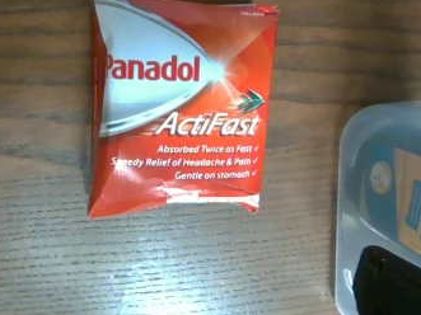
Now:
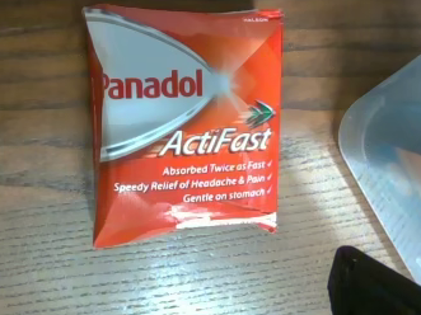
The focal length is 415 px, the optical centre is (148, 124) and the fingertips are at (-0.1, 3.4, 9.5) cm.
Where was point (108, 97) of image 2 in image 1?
[111, 76]
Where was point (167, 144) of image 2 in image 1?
[163, 124]
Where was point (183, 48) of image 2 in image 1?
[184, 36]
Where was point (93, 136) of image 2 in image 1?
[93, 113]
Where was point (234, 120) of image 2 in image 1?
[226, 105]
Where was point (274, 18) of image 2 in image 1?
[269, 13]
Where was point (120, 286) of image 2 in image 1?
[108, 256]
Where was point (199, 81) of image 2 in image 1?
[196, 67]
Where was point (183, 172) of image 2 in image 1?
[176, 150]
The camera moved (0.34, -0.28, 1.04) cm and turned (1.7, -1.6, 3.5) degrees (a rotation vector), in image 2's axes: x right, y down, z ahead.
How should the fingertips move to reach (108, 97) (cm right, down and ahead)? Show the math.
In image 1: (111, 76)
Lens distortion: small
Corrected for the turn = (111, 76) rotated by (-1.7, 1.6, -3.5) degrees = (120, 91)
Parallax in x = 120 - 108 = 12 px
Pixels from centre = 120 - 148 = -28 px
Depth = (focal length * move right - pixels from centre * move ahead) / parallax = (415 * 0.34 - (-28) * 1.04) / 12 = (141.1 - (-29.12)) / 12 = 170.22 / 12 = 14.2 cm
Right of the camera = (x - centre x) * depth / focal length = (108 - 148) * 14.2 / 415 = -1.4 cm
Down from the camera = (y - centre y) * depth / focal length = (97 - 124) * 14.2 / 415 = -0.9 cm
Offset = (right, down, depth) - fingertips = (-1.4, -0.9, 14.2) - (-0.1, 3.4, 9.5) = (-1.3, -4.3, 4.7) cm
Between the fingers? no
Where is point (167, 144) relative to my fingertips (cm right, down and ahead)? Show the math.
In image 1: (163, 124)
Lens distortion: small
Corrected for the turn = (163, 124) rotated by (-1.7, 1.6, -3.5) degrees = (175, 135)
Parallax in y = 135 - 144 = -9 px, too small to triangulate
Estimated depth: about 13.9 cm
Right of the camera = (x - centre x) * depth / focal length = (167 - 148) * 13.9 / 415 = 0.6 cm
Down from the camera = (y - centre y) * depth / focal length = (144 - 124) * 13.9 / 415 = 0.7 cm
Offset = (right, down, depth) - fingertips = (0.6, 0.7, 13.9) - (-0.1, 3.4, 9.5) = (0.7, -2.7, 4.4) cm
Between the fingers? no
